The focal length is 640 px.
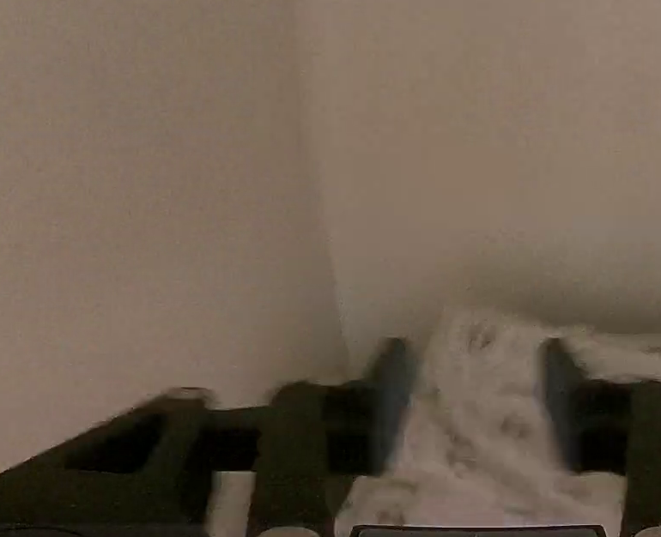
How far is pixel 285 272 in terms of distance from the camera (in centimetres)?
26.6

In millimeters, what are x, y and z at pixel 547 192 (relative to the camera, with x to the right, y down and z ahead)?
(88, -31, 256)

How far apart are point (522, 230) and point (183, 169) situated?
0.143 metres

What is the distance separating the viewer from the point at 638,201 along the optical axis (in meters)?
0.243

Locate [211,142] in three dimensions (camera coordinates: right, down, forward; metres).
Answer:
(-0.041, -0.041, 0.217)

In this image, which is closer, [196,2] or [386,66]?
[196,2]

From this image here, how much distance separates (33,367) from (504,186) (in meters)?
0.193

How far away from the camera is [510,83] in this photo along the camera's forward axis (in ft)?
0.803

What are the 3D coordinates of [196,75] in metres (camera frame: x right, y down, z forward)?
(-0.046, -0.061, 0.205)

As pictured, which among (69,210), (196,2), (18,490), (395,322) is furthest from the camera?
(395,322)

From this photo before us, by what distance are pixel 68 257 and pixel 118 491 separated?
10.2 cm

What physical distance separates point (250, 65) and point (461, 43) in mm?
85

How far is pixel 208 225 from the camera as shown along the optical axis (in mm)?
219

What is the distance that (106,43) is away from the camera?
0.554 feet

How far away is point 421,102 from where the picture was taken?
0.262 meters

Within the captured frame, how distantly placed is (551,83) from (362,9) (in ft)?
0.276

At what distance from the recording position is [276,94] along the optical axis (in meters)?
0.246

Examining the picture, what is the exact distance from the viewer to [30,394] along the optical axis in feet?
0.515

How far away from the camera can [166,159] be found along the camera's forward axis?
0.197 m

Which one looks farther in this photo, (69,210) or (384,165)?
(384,165)

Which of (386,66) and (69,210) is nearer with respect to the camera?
(69,210)

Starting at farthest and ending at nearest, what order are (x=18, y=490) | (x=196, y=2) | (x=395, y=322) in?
(x=395, y=322) > (x=196, y=2) > (x=18, y=490)

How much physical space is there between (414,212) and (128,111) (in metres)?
0.141
